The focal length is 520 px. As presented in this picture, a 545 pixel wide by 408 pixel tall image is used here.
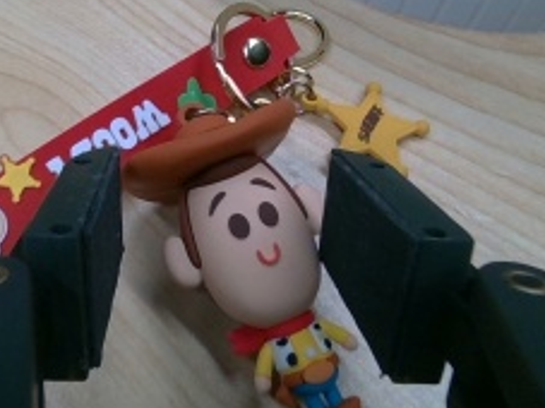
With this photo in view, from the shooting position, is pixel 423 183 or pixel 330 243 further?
pixel 423 183

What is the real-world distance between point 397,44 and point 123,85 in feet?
0.27

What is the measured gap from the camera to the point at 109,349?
110 mm

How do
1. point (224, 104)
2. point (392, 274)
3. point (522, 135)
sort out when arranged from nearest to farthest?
point (392, 274), point (224, 104), point (522, 135)

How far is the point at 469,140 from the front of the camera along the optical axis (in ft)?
0.48

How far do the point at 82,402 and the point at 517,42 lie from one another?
0.506 feet

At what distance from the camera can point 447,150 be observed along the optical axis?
0.14 metres

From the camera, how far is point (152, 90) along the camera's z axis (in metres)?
0.12

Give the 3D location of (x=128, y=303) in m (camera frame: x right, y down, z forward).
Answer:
(-0.032, 0.022, 0.115)

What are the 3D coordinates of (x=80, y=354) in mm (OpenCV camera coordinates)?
(-27, 21, 72)

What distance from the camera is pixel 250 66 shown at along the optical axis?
131mm

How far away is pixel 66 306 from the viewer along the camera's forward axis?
2.72 inches

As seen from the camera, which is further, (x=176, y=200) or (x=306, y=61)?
(x=306, y=61)

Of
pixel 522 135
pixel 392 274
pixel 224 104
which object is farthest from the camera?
pixel 522 135

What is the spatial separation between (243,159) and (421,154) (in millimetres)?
65

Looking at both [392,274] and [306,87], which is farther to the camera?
[306,87]

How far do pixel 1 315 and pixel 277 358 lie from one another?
58mm

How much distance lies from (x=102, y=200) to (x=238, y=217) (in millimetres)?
30

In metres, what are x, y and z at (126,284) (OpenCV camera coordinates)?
(-0.034, 0.019, 0.117)

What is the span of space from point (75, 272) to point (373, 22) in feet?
0.42

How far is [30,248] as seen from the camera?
0.219 feet

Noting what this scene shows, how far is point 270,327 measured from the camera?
10.4 centimetres

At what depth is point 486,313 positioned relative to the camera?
7.0 centimetres
